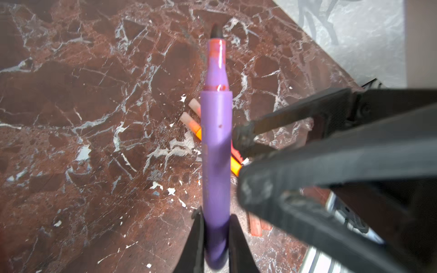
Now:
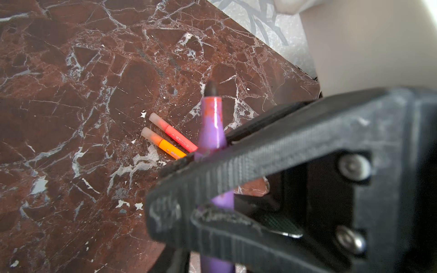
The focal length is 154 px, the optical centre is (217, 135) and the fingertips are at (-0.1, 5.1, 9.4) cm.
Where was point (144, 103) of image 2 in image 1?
[185, 87]
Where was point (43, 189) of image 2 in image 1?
[86, 157]
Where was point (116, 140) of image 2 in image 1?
[155, 121]
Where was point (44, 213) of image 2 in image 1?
[86, 180]
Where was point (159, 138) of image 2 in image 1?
[198, 125]
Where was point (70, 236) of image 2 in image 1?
[107, 207]
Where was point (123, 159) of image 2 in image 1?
[160, 141]
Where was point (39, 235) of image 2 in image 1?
[80, 201]
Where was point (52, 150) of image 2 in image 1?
[96, 121]
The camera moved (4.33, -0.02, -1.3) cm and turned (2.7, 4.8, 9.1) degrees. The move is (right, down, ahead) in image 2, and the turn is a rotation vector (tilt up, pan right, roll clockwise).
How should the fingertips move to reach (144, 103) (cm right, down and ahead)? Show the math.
In image 1: (185, 87)
Lens distortion: small
Without the rotation = (185, 87) rotated by (-2.7, -4.8, -9.1) degrees = (165, 101)
Shift in x = 165 - 144 = 21 px
Pixels from centre = 165 - 217 = -52 px
Depth = (focal length × move right - pixels from centre × move ahead) / shift = (154 × 4.33 - (-52) × (-1.3)) / 21 = (666.82 - 67.6) / 21 = 599.22 / 21 = 28.5 cm
Right of the camera ≈ -13.6 cm
Down from the camera ≈ -5.6 cm
Offset = (right, down, depth) - fingertips = (-13.6, -5.6, 28.5) - (-0.1, 5.1, 9.4) = (-13.5, -10.7, 19.1) cm
Between the fingers? no
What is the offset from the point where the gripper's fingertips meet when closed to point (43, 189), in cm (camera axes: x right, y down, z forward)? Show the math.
In image 1: (86, 157)
Lens distortion: small
Without the rotation = (86, 157) rotated by (-2.7, -4.8, -9.1) degrees = (67, 190)
Shift in x = 67 - 43 = 24 px
Pixels from centre = 67 - 217 = -150 px
Depth = (focal length × move right - pixels from centre × move ahead) / shift = (154 × 4.33 - (-150) × (-1.3)) / 24 = (666.82 - 195) / 24 = 471.82 / 24 = 19.7 cm
Right of the camera ≈ -22.5 cm
Down from the camera ≈ 6.5 cm
Offset = (right, down, depth) - fingertips = (-22.5, 6.5, 19.7) - (-0.1, 5.1, 9.4) = (-22.4, 1.4, 10.3) cm
Between the fingers? no
